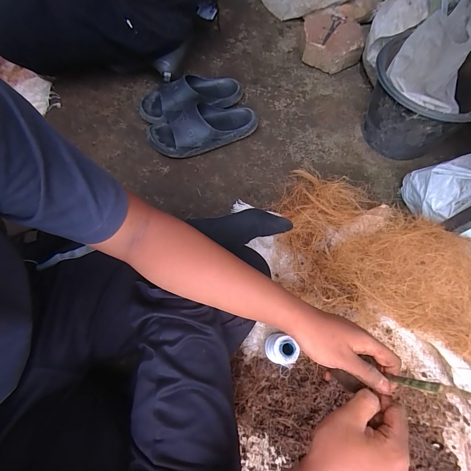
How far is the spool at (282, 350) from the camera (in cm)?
50.2
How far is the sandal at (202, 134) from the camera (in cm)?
73.4
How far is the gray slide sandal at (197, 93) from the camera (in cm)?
77.8
